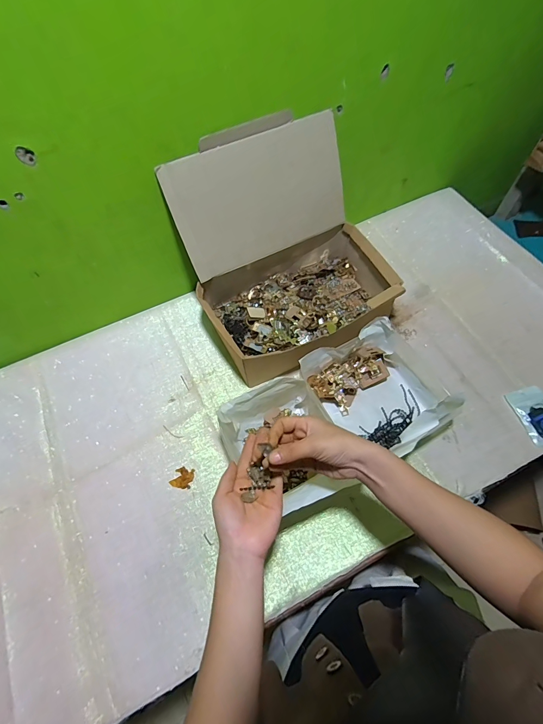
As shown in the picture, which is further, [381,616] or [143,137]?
[143,137]

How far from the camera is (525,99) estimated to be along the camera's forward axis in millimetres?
771

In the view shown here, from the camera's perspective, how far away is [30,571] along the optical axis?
50.7cm

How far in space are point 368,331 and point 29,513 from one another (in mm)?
631

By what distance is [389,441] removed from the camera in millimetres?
558

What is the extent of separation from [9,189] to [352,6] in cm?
53.4

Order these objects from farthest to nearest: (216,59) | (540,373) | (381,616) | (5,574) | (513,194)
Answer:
(513,194) → (540,373) → (5,574) → (216,59) → (381,616)

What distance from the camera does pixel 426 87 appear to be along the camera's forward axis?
2.039 feet

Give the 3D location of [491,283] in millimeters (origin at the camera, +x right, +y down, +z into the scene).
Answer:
(458, -162, 712)

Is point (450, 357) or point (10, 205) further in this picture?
point (450, 357)

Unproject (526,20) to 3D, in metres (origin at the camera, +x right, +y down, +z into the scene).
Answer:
(0.496, -0.664, 0.667)

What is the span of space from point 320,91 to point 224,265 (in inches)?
12.31

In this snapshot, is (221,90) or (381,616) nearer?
(381,616)

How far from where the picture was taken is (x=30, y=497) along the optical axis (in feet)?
1.83

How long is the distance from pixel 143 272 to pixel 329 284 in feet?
1.23

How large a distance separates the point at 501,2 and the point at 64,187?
33.02 inches

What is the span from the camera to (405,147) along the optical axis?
2.330 feet

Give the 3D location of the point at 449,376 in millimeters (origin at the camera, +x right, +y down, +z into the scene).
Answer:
(330, 27, 634)

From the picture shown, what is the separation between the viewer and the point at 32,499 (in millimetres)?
556

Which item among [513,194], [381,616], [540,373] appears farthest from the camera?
[513,194]

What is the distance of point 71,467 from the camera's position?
1.916ft

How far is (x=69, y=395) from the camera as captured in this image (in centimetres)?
64.9

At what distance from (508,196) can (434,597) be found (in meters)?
1.05
